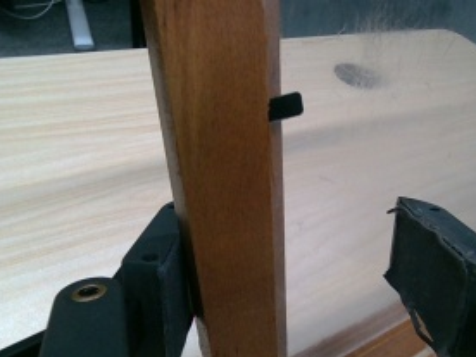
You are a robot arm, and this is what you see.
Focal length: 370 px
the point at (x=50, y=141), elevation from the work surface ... 0.0 centimeters
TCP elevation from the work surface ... 9.2 centimeters
